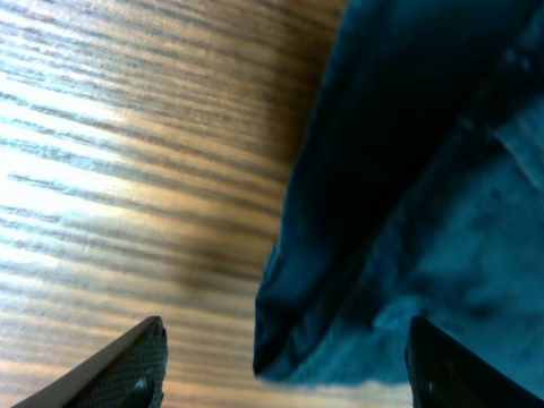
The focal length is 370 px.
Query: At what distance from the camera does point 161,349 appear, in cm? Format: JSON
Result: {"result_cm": 9}
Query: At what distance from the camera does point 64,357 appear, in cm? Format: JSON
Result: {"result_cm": 12}
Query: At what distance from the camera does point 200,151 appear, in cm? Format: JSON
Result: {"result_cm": 8}
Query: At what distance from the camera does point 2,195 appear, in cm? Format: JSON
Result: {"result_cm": 8}
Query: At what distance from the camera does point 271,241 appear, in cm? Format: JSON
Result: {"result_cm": 10}
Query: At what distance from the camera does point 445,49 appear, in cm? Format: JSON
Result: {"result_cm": 8}
